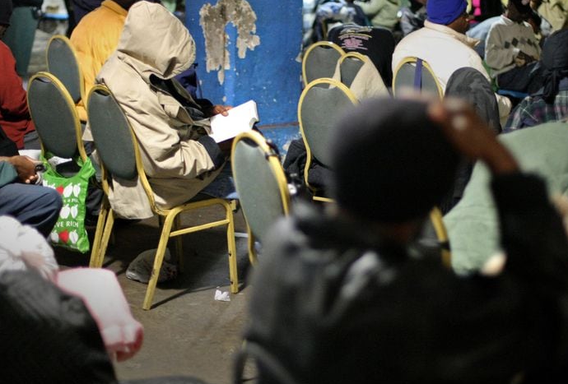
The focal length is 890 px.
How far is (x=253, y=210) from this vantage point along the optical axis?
2787mm

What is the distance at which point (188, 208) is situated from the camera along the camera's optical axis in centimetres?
377

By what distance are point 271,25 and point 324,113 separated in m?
2.12

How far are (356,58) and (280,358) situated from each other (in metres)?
3.92

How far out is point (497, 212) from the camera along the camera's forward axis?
1383 mm

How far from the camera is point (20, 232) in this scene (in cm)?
214

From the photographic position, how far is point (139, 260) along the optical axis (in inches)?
161

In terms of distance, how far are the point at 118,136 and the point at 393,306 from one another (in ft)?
8.41

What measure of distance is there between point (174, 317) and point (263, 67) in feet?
8.72

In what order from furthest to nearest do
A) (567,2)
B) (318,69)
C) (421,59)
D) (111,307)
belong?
(567,2), (318,69), (421,59), (111,307)

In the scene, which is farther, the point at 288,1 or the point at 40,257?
the point at 288,1

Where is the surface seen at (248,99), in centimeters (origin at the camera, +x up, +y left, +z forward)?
(62, 24, 592)

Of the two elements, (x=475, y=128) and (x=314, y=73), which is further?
(x=314, y=73)

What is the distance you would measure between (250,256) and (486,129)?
1.72m

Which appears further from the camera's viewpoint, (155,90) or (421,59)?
(421,59)

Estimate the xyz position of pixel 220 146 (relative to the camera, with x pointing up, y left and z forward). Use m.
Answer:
(0.20, 0.28, 3.89)

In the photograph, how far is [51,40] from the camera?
520cm

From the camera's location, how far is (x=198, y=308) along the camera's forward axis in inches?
148

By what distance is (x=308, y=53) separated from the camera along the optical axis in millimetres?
5820

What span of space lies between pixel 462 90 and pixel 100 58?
2.27 m

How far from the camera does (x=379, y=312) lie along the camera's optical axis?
4.10ft

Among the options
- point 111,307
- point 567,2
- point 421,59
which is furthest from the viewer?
point 567,2

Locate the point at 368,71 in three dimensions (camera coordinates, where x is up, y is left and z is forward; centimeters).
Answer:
(59, -42, 437)
